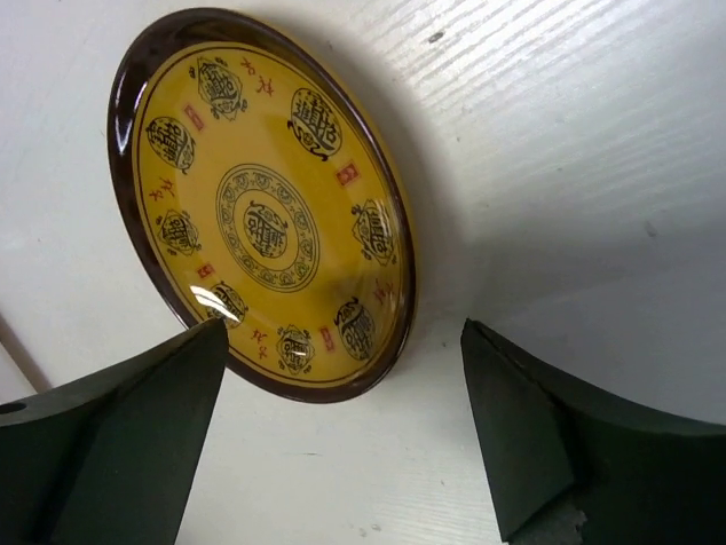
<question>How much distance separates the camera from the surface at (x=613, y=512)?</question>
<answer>6.3 cm</answer>
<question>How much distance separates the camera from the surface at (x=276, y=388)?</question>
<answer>20.0 cm</answer>
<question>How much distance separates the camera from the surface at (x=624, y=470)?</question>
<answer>5.8 cm</answer>
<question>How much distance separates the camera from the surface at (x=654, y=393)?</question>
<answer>12.5 cm</answer>
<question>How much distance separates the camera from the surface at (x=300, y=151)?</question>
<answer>15.3 cm</answer>
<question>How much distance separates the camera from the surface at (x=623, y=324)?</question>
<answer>12.2 cm</answer>
